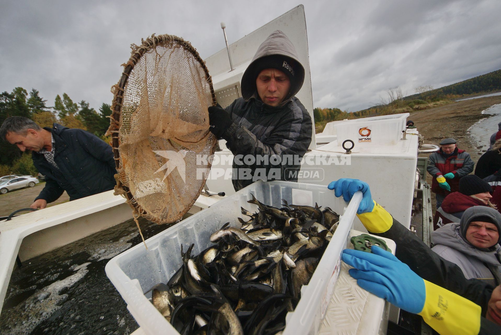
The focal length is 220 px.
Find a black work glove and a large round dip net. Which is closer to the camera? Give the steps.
Black work glove: pixel (219, 122), depth ≈ 72.3 cm
Large round dip net: pixel (163, 129), depth ≈ 60.6 cm
Compare the depths: 60.6 < 72.3
Closer to the camera: large round dip net
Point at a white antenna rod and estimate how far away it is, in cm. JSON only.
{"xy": [227, 45], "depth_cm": 141.7}
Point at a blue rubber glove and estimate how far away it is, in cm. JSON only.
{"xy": [387, 278], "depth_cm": 48.6}
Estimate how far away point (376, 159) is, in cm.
96.9
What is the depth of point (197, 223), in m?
0.685
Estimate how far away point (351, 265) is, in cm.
52.0
